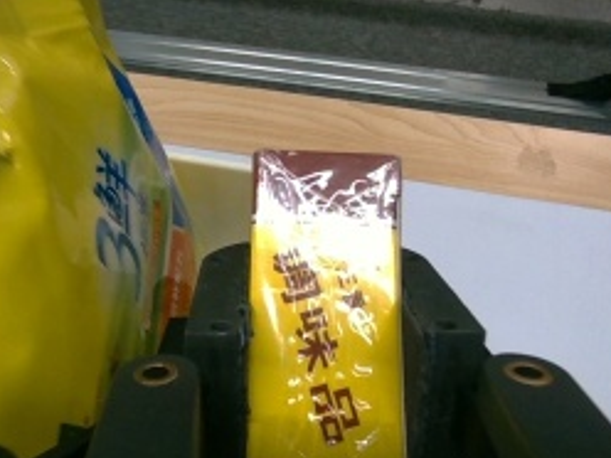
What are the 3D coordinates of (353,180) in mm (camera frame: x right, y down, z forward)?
(8, -8, 95)

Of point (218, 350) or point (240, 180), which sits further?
point (240, 180)

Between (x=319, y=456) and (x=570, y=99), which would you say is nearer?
(x=319, y=456)

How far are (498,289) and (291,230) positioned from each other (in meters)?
0.231

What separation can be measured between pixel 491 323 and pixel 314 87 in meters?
0.960

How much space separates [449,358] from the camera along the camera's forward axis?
76 millimetres

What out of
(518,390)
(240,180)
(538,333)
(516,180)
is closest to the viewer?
(518,390)

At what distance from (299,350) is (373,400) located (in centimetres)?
1.4

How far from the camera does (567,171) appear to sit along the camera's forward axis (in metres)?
0.360

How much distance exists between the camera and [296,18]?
1.268 meters

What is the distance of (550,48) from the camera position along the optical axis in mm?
1257

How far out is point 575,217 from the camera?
0.319m

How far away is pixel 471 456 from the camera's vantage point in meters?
0.075

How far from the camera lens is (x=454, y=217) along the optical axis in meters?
0.314

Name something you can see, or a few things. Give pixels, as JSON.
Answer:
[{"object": "yellow pouch", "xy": [25, 242]}]

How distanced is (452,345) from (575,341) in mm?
244

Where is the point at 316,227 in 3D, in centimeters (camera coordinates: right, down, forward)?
(0.2, 0.0, 9.3)

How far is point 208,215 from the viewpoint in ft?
0.787
